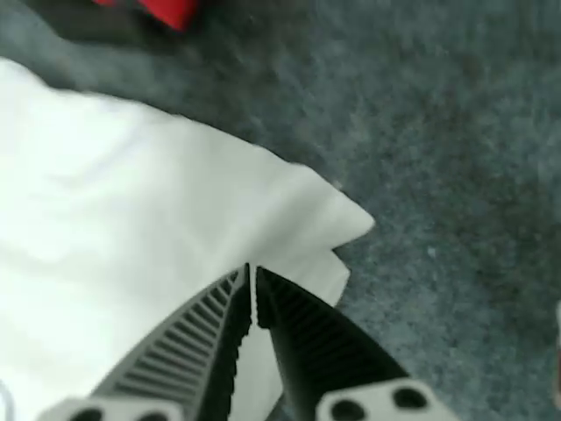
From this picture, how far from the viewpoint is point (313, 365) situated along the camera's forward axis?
0.089 meters

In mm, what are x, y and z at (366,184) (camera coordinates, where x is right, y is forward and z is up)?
(33, 146, 10)

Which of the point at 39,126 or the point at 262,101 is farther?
the point at 39,126

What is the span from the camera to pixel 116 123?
0.552 feet

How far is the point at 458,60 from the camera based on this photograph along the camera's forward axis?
139mm

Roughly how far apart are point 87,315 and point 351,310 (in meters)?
0.114

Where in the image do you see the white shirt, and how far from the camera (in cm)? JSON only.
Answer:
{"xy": [115, 194], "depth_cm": 16.8}

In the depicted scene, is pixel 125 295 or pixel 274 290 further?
pixel 125 295

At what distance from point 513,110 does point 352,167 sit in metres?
0.057

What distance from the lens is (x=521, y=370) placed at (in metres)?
0.137

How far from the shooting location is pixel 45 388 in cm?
17.9

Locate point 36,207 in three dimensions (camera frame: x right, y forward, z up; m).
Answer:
(-0.107, 0.176, 0.002)

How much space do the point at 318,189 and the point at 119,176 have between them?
0.085 meters

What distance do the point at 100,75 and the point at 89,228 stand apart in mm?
66

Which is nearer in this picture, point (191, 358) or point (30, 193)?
point (191, 358)

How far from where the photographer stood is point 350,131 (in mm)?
147

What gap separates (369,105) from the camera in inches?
5.74

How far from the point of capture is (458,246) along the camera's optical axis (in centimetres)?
14.0
